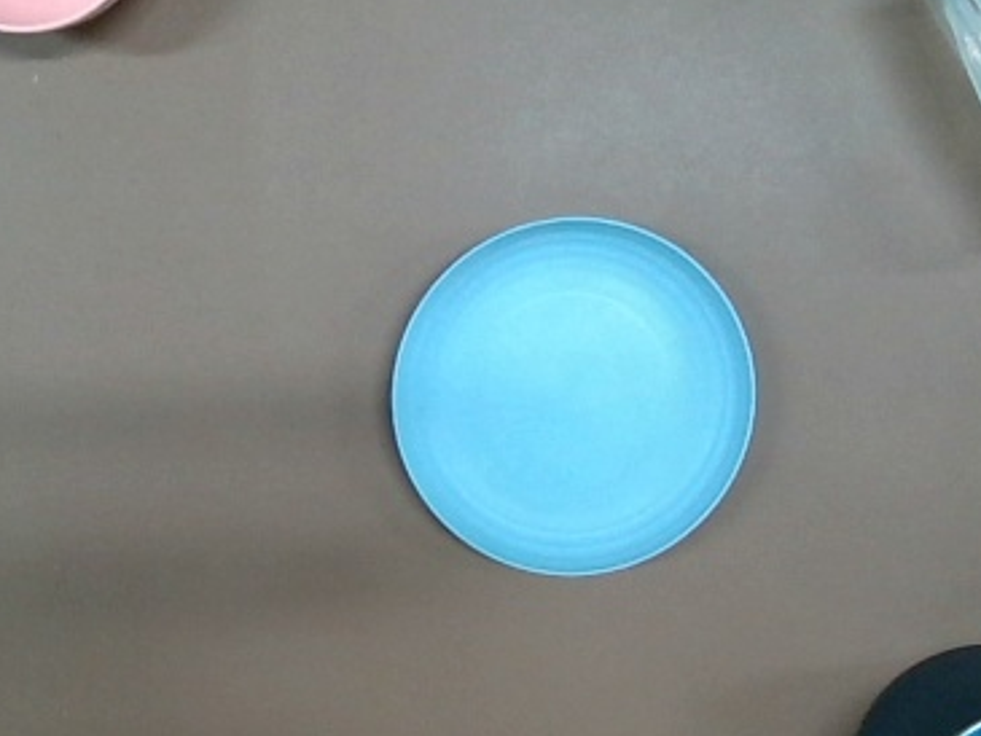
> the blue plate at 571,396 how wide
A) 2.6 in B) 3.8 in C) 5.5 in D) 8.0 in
D) 8.0 in
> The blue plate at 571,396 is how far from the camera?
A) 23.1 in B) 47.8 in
A) 23.1 in
